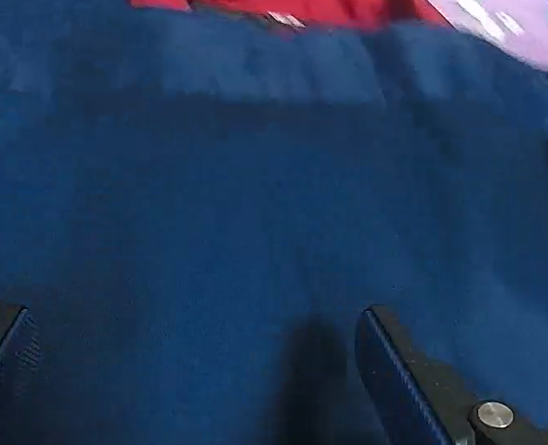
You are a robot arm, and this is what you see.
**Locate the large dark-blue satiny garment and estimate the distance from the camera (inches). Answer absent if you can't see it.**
(x=170, y=204), 5.9 inches

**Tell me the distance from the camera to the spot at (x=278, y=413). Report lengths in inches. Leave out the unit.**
4.8

